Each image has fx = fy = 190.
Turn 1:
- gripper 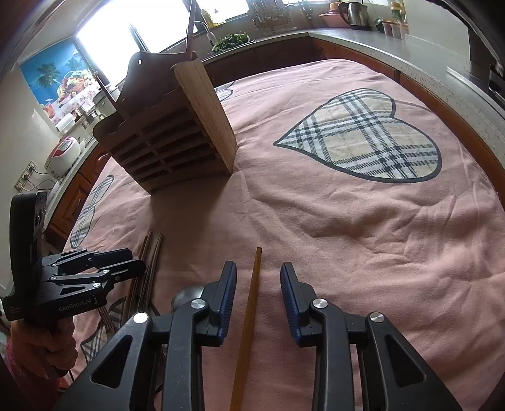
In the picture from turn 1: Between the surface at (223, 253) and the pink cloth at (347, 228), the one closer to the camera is the pink cloth at (347, 228).
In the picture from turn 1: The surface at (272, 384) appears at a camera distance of 9.4 cm.
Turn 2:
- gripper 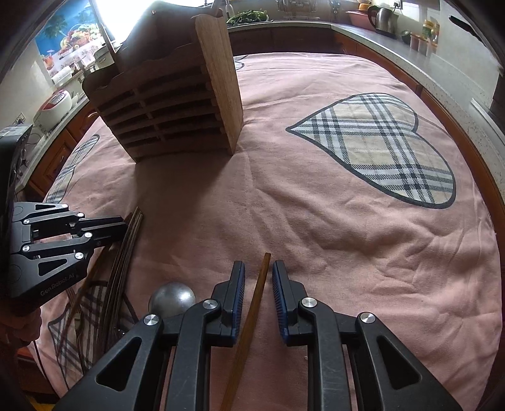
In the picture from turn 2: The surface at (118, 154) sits 23.2 cm from the camera.
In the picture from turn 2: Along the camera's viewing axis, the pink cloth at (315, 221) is 13.6 cm out.
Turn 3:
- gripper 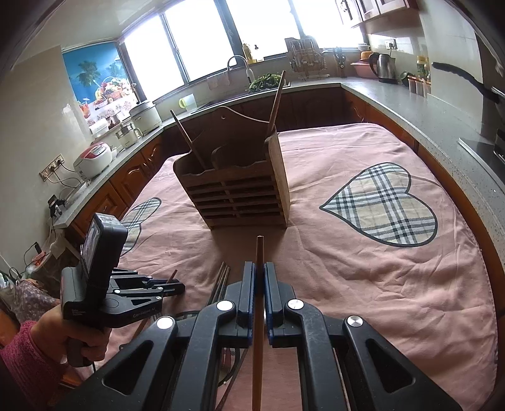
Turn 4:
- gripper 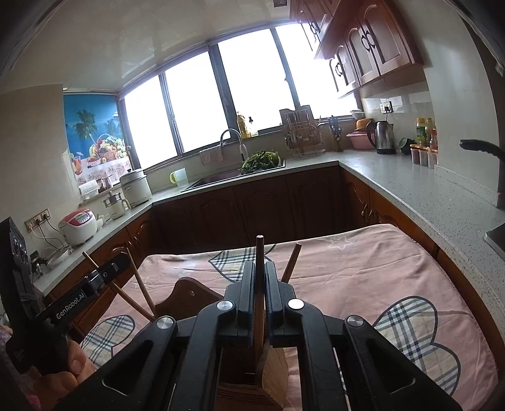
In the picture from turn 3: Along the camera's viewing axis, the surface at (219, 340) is 6.5 cm out.
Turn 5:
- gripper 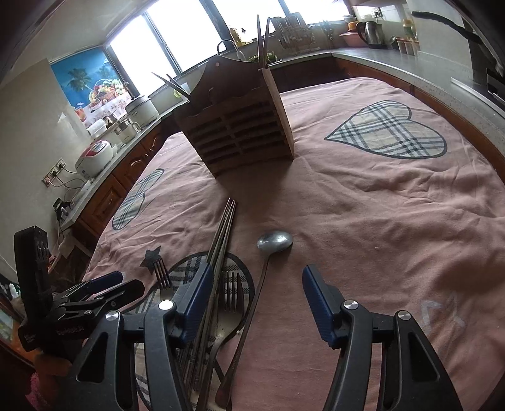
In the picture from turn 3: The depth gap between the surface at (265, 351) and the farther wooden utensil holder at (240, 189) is 9.4 cm.
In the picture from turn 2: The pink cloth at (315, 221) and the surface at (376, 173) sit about 7.7 cm from each other.
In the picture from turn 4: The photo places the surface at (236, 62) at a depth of 153.7 cm.
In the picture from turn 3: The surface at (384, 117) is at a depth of 51.1 cm.
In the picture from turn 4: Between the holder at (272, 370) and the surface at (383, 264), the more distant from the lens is the surface at (383, 264).
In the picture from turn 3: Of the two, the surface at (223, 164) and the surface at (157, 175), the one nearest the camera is the surface at (223, 164).
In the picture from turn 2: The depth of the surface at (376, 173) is 14.7 cm.
